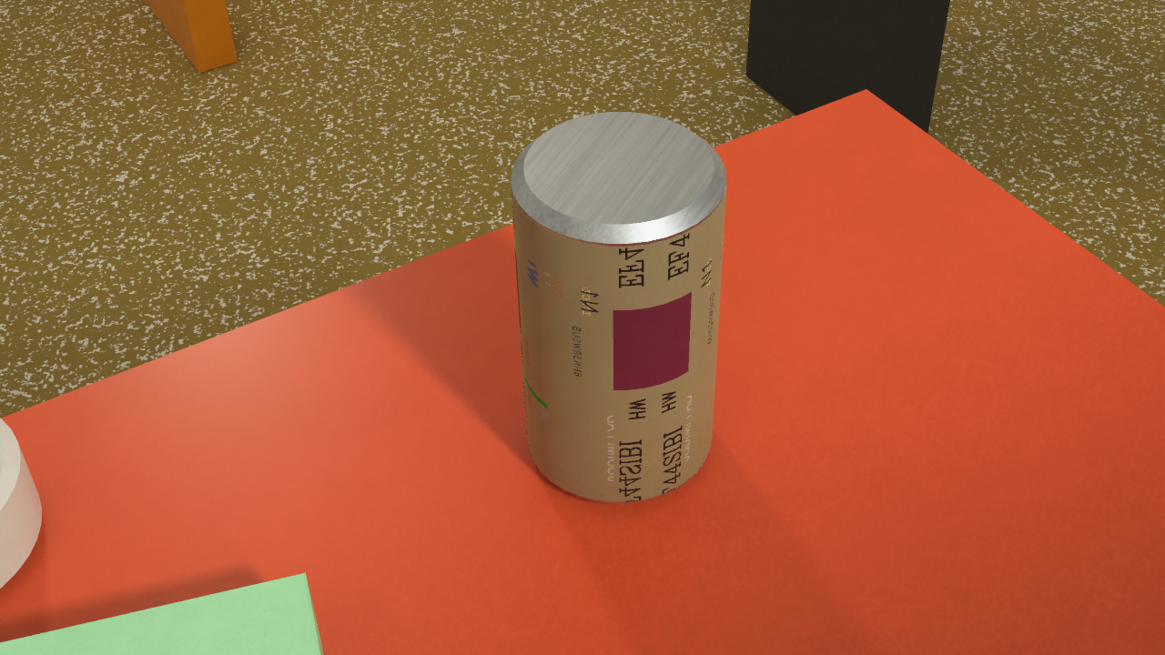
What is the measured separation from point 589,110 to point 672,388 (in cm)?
165.2

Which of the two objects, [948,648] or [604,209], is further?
[948,648]

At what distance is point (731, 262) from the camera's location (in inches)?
23.90

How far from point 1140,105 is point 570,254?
184.5 centimetres

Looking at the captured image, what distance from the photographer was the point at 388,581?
48.9cm

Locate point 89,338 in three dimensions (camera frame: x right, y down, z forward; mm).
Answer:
(-584, 13, 1760)

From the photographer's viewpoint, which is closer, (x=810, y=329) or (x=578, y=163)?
(x=578, y=163)

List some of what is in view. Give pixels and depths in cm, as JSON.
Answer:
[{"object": "can", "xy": [619, 302], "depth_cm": 44.6}]

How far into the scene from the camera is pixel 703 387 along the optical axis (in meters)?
0.490

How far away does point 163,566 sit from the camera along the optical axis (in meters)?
0.496

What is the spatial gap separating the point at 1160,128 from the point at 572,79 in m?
0.822

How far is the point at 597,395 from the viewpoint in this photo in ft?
1.552

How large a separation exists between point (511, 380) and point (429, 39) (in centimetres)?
175.8

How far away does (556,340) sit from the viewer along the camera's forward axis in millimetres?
465

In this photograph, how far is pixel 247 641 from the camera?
428 mm

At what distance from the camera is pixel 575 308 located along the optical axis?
451mm

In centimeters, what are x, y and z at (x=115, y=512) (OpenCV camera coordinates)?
(-16.2, 6.4, 51.3)

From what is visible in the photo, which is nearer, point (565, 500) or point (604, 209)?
point (604, 209)
